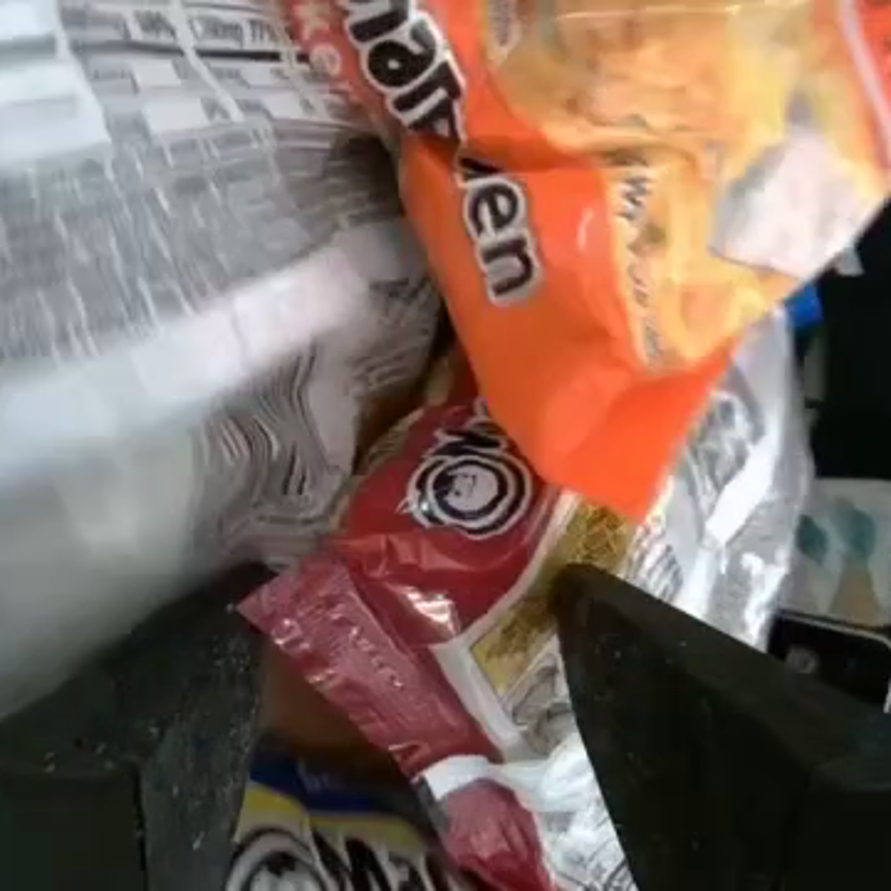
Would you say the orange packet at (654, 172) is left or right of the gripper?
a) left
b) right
b
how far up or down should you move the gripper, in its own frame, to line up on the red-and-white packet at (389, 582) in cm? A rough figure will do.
up: 1 centimeter
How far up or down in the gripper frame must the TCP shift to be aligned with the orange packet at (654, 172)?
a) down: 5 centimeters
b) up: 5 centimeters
b
